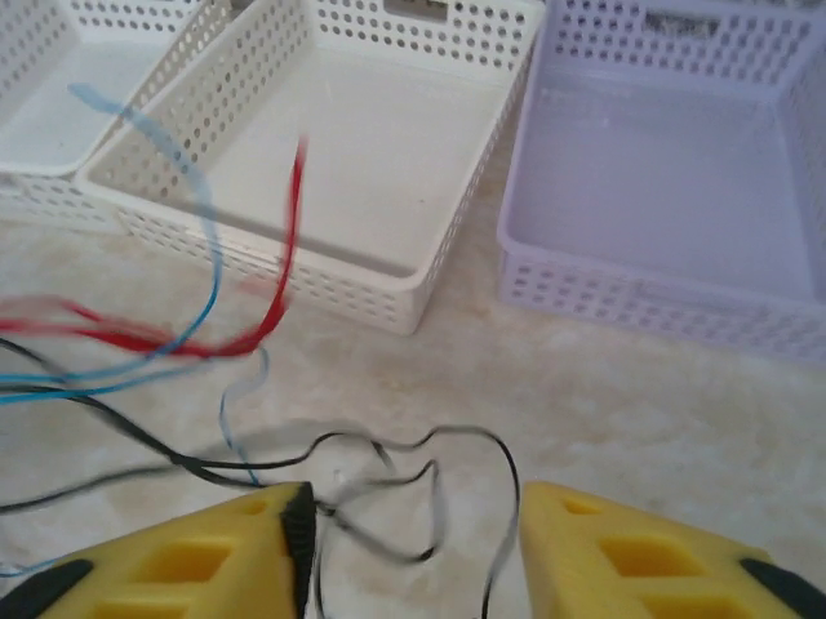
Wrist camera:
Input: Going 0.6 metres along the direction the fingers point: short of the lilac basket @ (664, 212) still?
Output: no
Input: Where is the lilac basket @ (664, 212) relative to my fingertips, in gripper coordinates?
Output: It's 0.213 metres right, 0.035 metres down and 0.352 metres forward in the gripper's frame.
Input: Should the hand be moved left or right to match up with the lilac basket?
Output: Going by the photo, right.
